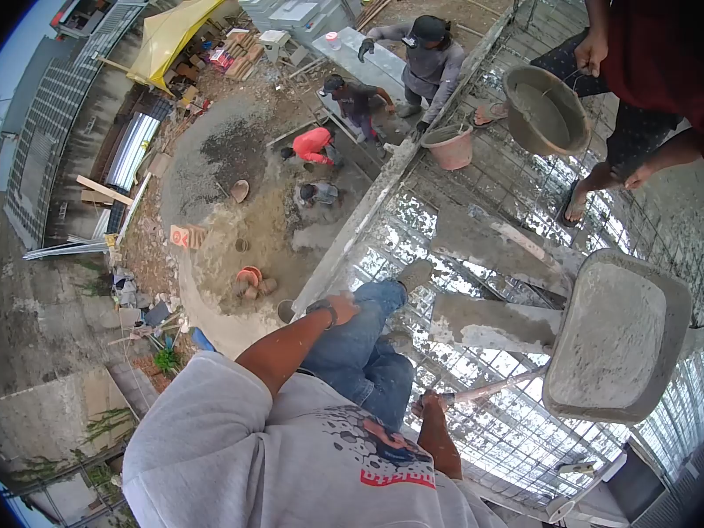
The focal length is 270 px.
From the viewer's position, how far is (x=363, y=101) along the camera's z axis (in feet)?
8.043

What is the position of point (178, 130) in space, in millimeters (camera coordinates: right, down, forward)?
(-4277, -3304, 5041)

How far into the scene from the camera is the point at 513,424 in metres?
1.146

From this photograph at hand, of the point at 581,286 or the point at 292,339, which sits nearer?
the point at 292,339

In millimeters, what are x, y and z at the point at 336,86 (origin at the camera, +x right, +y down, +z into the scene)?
(-149, -1663, 2135)

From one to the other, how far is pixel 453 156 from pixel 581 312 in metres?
0.781

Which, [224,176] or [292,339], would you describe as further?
[224,176]

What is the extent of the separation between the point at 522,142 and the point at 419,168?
25.33 inches

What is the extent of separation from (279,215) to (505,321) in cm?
422.1

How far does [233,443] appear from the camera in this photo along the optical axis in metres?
0.161

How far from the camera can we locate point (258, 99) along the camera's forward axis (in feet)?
15.969

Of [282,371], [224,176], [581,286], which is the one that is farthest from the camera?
[224,176]

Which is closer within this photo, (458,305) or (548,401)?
(548,401)

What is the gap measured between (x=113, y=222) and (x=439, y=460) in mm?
9139

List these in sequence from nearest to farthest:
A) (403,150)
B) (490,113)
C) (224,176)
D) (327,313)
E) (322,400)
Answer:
(322,400) → (327,313) → (490,113) → (403,150) → (224,176)

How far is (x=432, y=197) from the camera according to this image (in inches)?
47.70

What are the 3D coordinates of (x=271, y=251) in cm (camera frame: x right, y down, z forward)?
(-143.1, -22.8, 467.7)

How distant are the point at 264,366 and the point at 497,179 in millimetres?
1268

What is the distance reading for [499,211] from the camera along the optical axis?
3.768ft

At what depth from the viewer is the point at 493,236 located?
1116 mm

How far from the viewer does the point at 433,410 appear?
581mm

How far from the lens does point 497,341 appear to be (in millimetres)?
1128

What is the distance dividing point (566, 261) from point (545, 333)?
1.231 feet
